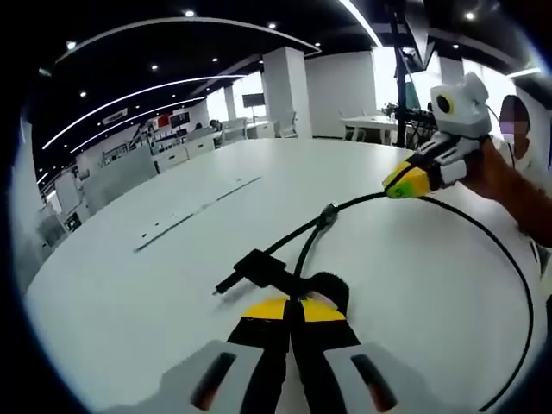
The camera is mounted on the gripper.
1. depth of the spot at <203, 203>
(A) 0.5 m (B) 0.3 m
(B)
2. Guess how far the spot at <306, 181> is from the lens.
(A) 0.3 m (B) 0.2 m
(A)
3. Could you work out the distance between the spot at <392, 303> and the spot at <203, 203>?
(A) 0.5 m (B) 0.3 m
(B)
